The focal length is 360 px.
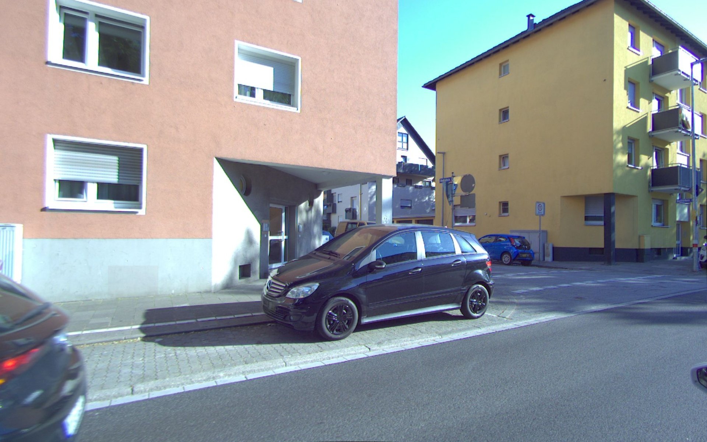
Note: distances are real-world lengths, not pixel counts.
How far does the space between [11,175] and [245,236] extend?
4647 mm

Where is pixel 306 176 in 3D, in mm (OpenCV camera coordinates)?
(-1813, -1681, 13327)

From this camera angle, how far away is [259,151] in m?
8.78

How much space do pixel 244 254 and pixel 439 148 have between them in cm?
2086

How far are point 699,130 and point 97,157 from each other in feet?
106

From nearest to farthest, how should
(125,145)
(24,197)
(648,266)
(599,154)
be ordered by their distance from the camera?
(24,197)
(125,145)
(648,266)
(599,154)

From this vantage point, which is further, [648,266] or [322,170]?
[648,266]

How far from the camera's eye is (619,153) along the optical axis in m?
17.9

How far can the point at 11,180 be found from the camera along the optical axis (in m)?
6.59

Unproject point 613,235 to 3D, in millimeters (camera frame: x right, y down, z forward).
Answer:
(13345, 579, 18809)

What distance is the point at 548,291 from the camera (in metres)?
9.22

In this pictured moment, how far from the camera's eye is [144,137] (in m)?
7.60

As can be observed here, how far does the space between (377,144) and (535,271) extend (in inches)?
300

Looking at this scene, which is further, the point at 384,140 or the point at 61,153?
the point at 384,140

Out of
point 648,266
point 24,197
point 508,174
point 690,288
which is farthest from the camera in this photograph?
point 508,174

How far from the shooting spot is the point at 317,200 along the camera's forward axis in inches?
583

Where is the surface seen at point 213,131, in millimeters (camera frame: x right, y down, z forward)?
(-3270, -2022, 8286)

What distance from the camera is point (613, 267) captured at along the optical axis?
602 inches

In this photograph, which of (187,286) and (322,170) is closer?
(187,286)

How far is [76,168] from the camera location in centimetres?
718

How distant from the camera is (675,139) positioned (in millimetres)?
22543

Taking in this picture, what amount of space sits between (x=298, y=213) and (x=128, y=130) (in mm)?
6302

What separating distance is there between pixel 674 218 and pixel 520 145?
35.8ft
